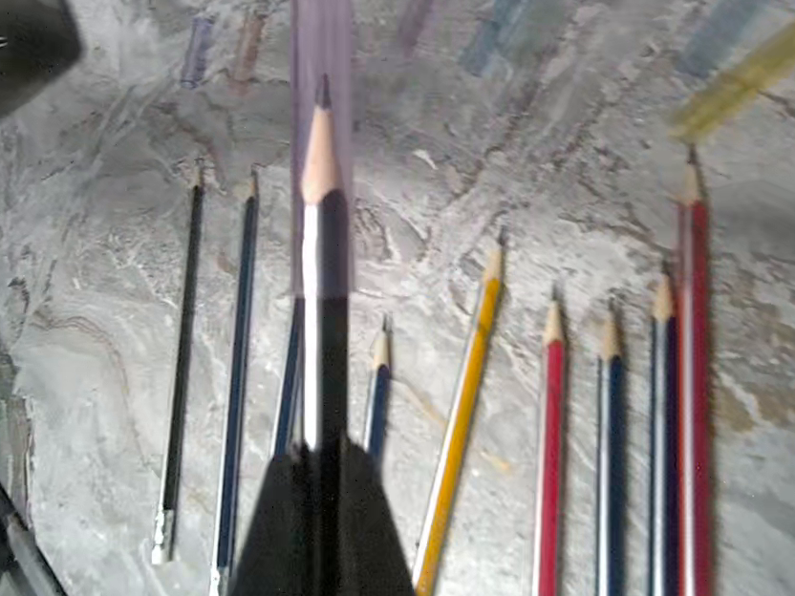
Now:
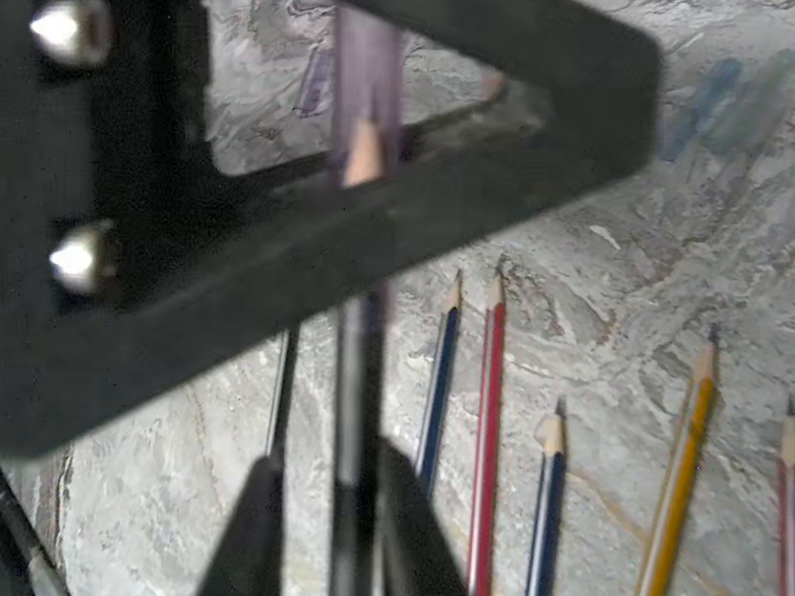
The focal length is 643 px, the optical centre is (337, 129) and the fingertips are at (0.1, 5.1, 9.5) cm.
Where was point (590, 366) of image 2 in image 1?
[412, 282]
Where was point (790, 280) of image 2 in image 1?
[565, 174]
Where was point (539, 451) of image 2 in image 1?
[372, 365]
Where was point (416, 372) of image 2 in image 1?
[282, 311]
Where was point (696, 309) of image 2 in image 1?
[492, 215]
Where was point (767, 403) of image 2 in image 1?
[543, 291]
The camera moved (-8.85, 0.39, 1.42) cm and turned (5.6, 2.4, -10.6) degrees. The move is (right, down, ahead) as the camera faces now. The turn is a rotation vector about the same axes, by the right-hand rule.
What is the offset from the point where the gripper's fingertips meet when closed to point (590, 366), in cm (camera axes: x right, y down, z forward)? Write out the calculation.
Same point in image 1: (412, 282)
Lens distortion: small
With the camera's turn undone = (412, 282) rotated by (-5.6, -2.4, 10.6) degrees = (351, 358)
Parallax in x = 351 - 590 = -239 px
Pixels from centre = 351 - 337 = 14 px
Depth = (focal length * move right - pixels from centre * move ahead) / parallax = (643 * (-8.85) - 14 * 1.42) / (-239) = (-5690.55 - 19.88) / (-239) = -5710.43 / (-239) = 23.9 cm
Right of the camera ~ 9.5 cm
Down from the camera ~ 8.2 cm
From the fingertips = (right, down, depth) - fingertips = (9.5, 8.2, 23.9) - (0.1, 5.1, 9.5) = (9.4, 3.1, 14.4) cm
Is that point where the fingertips would close? no
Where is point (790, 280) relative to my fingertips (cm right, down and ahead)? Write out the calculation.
Same point in image 1: (565, 174)
Lens distortion: small
With the camera's turn undone = (565, 174) rotated by (-5.6, -2.4, 10.6) degrees = (520, 275)
Parallax in x = 520 - 790 = -270 px
Pixels from centre = 520 - 337 = 183 px
Depth = (focal length * move right - pixels from centre * move ahead) / parallax = (643 * (-8.85) - 183 * 1.42) / (-270) = (-5690.55 - 259.86) / (-270) = -5950.41 / (-270) = 22.0 cm
Right of the camera ~ 15.6 cm
Down from the camera ~ 4.8 cm
From the fingertips = (right, down, depth) - fingertips = (15.6, 4.8, 22.0) - (0.1, 5.1, 9.5) = (15.5, -0.3, 12.5) cm
Is that point where the fingertips would close? no
